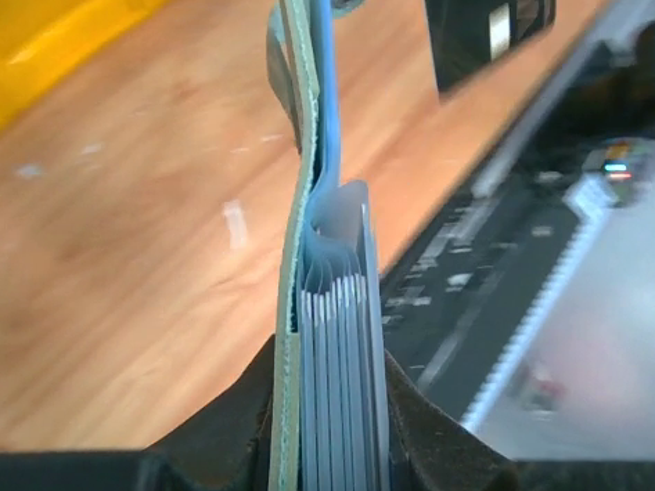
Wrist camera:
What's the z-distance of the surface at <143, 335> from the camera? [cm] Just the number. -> 39.5
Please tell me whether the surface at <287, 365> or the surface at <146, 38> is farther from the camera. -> surface at <146, 38>
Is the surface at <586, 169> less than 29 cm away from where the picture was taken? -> no
